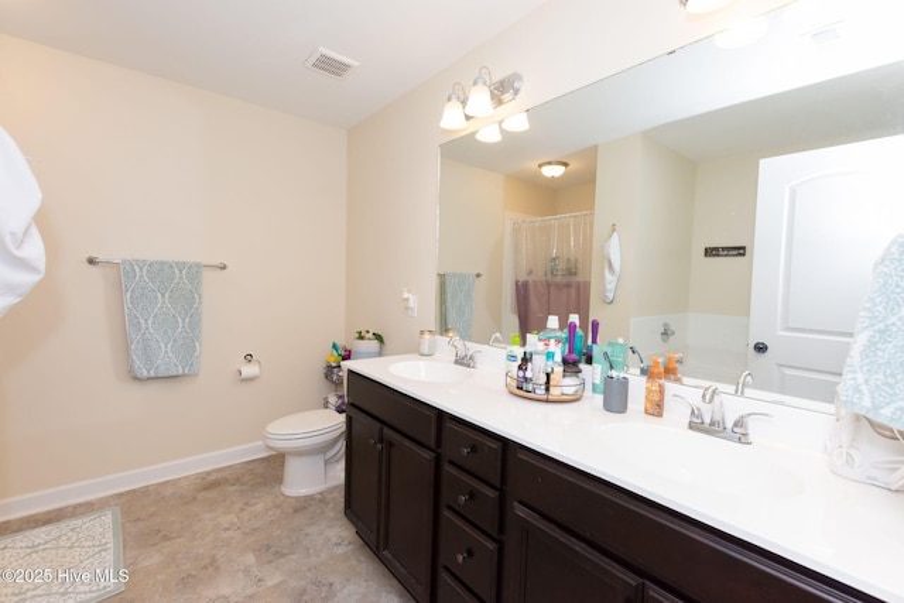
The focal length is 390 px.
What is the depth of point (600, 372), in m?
1.439
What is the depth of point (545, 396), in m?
1.373
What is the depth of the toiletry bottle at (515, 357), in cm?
160.6
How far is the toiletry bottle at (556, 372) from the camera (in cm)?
137.8
